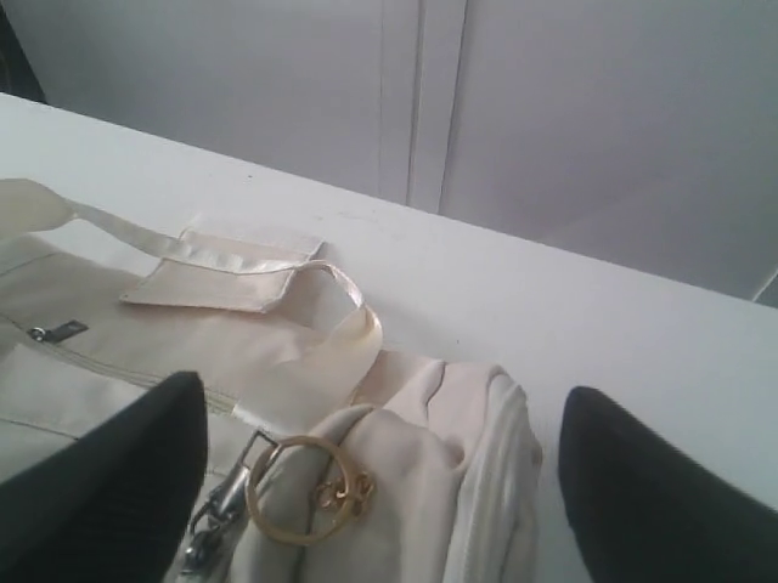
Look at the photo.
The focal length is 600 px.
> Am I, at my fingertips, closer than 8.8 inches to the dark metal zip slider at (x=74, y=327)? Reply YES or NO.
NO
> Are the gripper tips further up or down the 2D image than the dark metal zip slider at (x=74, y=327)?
Down
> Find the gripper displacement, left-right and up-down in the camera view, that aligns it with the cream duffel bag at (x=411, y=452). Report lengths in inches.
Right by 0.3 inches, then down by 1.6 inches
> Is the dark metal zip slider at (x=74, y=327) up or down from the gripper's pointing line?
Down
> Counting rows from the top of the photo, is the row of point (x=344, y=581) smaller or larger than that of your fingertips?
Larger
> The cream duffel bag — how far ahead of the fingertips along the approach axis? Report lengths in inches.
About 1.8 inches
